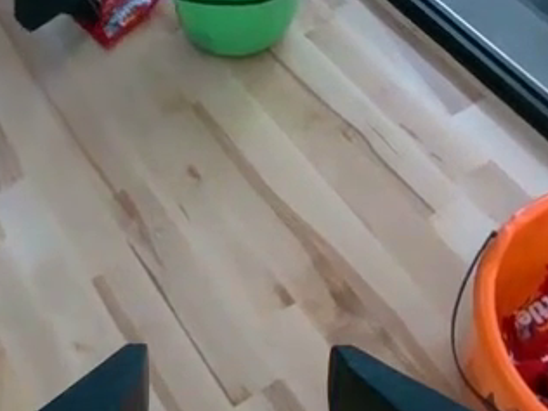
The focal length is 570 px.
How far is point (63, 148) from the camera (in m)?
0.539
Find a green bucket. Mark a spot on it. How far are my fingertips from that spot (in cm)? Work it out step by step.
Where the fingertips would meet: at (255, 377), depth: about 10.9 cm
Green bucket: at (234, 6), depth: about 48.3 cm
Ahead = object depth - fingertip depth = 48.3 - 10.9 = 37.4 cm
Right of the fingertips: about 1.9 cm
Down from the fingertips: about -25.4 cm
Distance = sqrt(ahead^2 + right^2 + down^2) = sqrt(37.4^2 + 1.9^2 + (-25.4)^2) = 45.2 cm
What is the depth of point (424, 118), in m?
0.514
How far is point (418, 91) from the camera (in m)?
0.527
